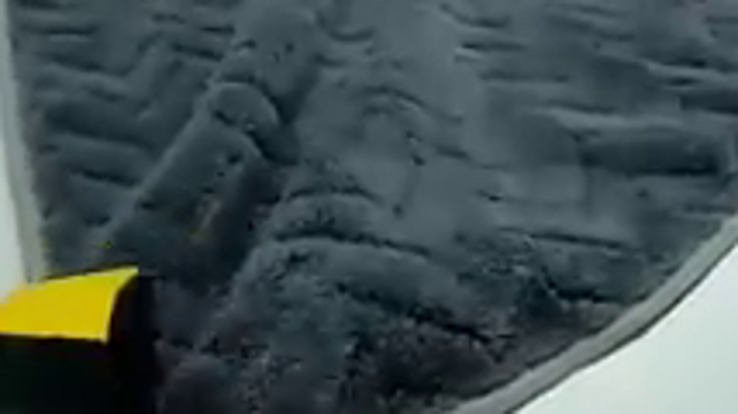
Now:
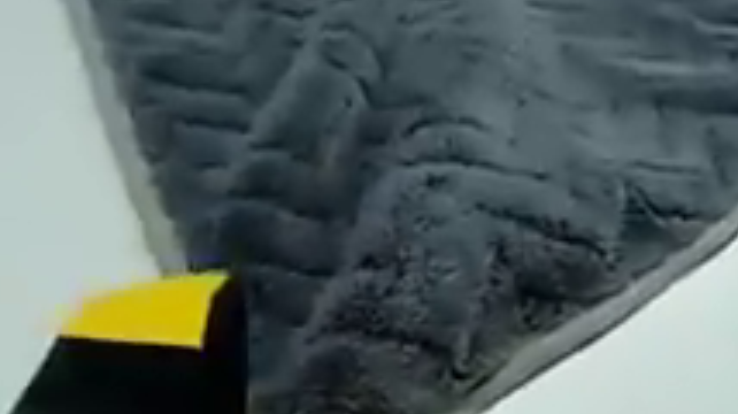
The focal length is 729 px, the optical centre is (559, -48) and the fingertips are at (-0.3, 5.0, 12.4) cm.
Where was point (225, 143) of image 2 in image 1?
[113, 197]
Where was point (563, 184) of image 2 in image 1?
[450, 262]
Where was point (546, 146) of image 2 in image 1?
[438, 217]
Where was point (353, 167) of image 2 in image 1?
[237, 228]
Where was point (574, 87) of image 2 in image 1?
[490, 144]
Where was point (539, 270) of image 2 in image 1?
[409, 361]
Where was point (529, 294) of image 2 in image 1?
[397, 386]
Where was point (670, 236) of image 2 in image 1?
[577, 321]
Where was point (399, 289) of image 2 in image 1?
[237, 380]
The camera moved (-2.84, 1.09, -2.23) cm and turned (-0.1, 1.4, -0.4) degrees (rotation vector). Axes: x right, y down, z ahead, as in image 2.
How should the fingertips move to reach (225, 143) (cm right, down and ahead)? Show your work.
Match in image 1: (113, 197)
Lens distortion: too large to triangulate
Depth: about 16.4 cm
Right of the camera: about -8.3 cm
Down from the camera: about 4.8 cm
From the fingertips = (right, down, depth) - fingertips = (-8.3, 4.8, 16.4) - (-0.3, 5.0, 12.4) = (-8.0, -0.2, 4.0) cm
Between the fingers? no
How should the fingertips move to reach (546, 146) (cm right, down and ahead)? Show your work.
Match in image 1: (438, 217)
Lens distortion: noticeable, but triangulation still works here
Corrected for the turn = (438, 217) rotated by (0.1, -1.4, 0.4) degrees = (418, 216)
Shift in x = 418 - 546 = -128 px
Pixels from centre = 418 - 559 = -141 px
Depth = (focal length * move right - pixels from centre * move ahead) / shift = (729 * (-2.84) - (-141) * (-2.23)) / (-128) = (-2070.36 - 314.43) / (-128) = -2384.79 / (-128) = 18.6 cm
Right of the camera: about -0.3 cm
Down from the camera: about 5.1 cm
From the fingertips = (right, down, depth) - fingertips = (-0.3, 5.1, 18.6) - (-0.3, 5.0, 12.4) = (0.0, 0.1, 6.2) cm
Between the fingers? no
